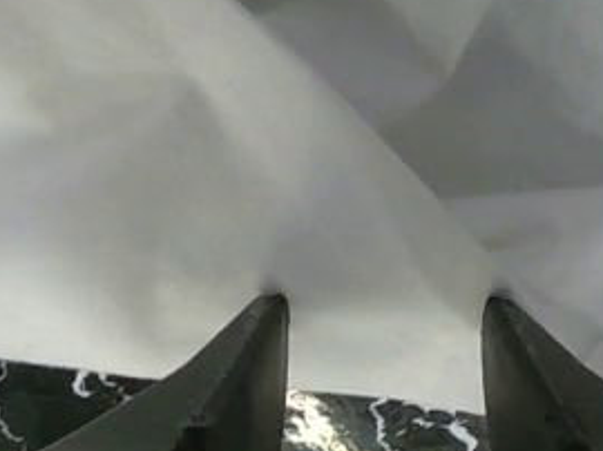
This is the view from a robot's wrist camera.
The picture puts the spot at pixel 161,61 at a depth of 13.3 cm.
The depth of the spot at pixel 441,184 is 15.5 cm.
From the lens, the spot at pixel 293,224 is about 14.2 cm away.
